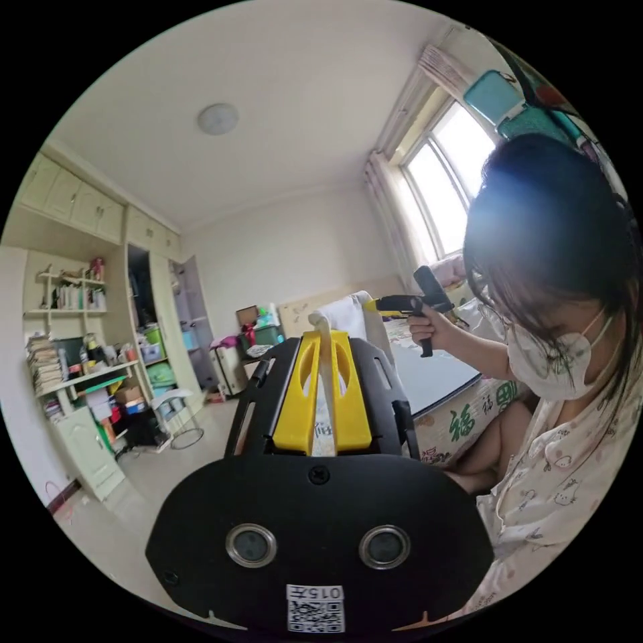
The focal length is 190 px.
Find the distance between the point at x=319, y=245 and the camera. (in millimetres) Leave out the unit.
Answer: 3103
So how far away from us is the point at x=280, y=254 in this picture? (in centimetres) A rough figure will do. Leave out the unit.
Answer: 303
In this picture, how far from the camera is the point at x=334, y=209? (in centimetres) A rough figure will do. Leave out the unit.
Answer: 300
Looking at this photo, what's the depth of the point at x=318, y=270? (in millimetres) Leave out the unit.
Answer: 3146
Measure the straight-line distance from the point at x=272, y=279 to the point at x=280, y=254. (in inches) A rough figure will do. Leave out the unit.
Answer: 19
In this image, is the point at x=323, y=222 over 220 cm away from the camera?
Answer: yes
